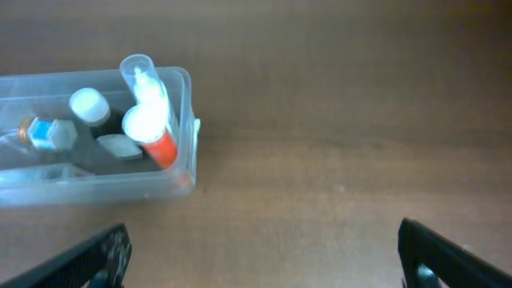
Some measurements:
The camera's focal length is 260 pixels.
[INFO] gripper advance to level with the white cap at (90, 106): 0.173 meters
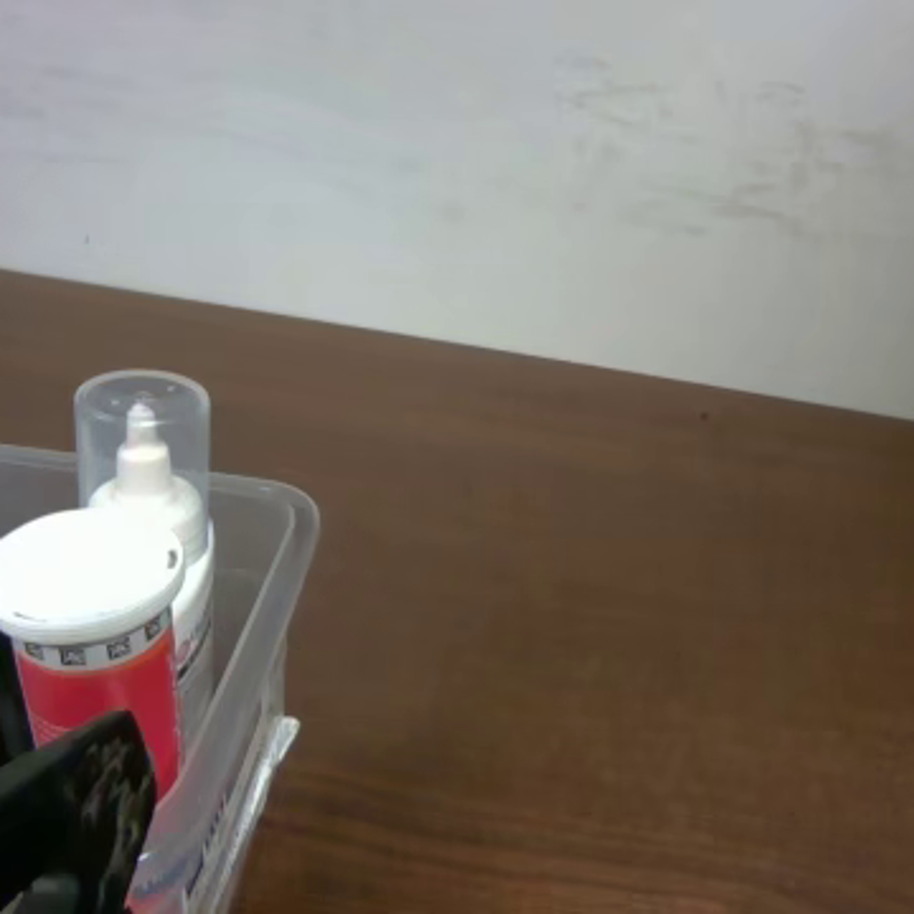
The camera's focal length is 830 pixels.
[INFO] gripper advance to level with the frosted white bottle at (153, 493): 0.107 meters
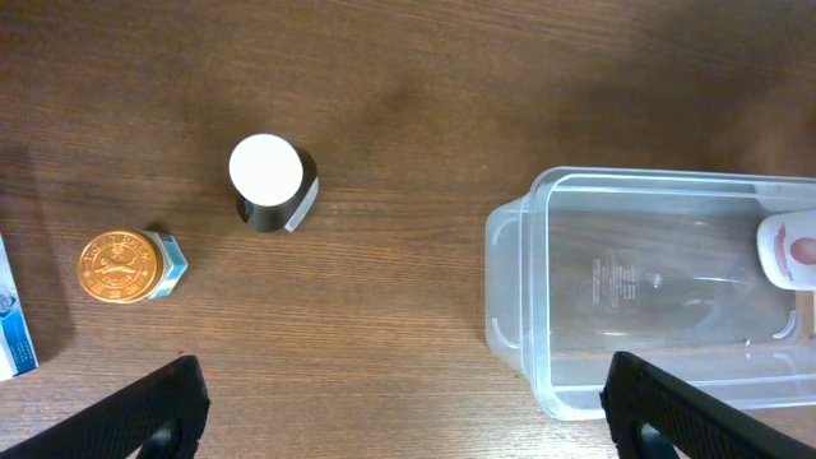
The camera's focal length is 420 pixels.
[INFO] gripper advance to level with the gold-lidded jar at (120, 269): 0.114 meters
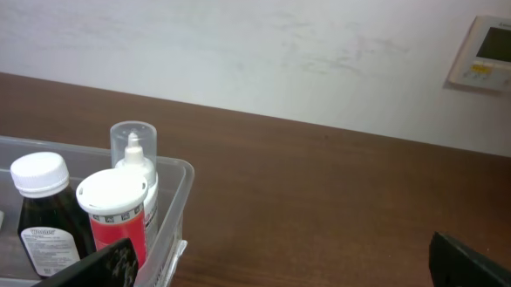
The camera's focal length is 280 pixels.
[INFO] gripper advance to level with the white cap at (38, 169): 0.093 meters
